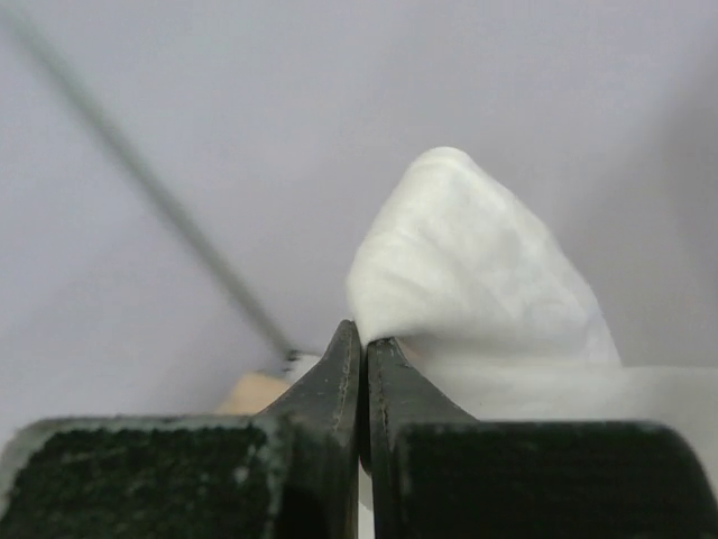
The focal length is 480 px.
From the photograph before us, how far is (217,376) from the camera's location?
40.16 inches

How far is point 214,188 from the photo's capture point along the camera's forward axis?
0.804 meters

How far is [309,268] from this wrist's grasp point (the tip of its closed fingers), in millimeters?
682

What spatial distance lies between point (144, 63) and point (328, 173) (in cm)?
30.5

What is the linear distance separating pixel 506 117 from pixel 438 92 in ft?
0.227

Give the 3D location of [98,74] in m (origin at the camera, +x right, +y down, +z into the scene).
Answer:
(-0.402, -0.300, 0.746)

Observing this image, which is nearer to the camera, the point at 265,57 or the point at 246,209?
the point at 265,57

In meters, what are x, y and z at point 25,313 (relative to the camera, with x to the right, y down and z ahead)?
(-0.525, 0.070, 0.761)

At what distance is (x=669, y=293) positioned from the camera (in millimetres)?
466

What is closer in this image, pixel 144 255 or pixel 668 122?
pixel 668 122

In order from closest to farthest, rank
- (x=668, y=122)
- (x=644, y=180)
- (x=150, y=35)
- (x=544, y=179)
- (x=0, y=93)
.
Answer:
(x=668, y=122) → (x=644, y=180) → (x=544, y=179) → (x=150, y=35) → (x=0, y=93)

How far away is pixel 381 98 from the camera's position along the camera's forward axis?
0.495 metres

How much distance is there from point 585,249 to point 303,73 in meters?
0.352

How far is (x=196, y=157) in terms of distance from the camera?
767 millimetres

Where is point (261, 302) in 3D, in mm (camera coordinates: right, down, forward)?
(-208, 71, 1040)

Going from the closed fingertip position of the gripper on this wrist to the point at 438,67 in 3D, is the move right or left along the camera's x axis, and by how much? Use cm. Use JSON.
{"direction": "right", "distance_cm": 7.0}

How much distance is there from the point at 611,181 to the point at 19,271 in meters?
0.826

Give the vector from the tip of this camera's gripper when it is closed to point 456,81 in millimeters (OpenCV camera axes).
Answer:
(86, -189, 288)

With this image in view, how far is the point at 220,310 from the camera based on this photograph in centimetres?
101.8

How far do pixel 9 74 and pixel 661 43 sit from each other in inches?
33.47

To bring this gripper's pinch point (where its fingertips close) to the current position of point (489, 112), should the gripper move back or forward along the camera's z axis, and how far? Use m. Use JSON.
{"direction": "forward", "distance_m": 0.292}

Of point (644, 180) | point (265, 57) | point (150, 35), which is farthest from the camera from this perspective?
point (150, 35)

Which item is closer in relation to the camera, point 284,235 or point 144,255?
point 284,235

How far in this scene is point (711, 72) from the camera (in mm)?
329

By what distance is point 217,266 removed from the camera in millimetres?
989

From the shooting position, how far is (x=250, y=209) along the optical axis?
789 mm

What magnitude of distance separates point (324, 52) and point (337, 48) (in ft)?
0.056
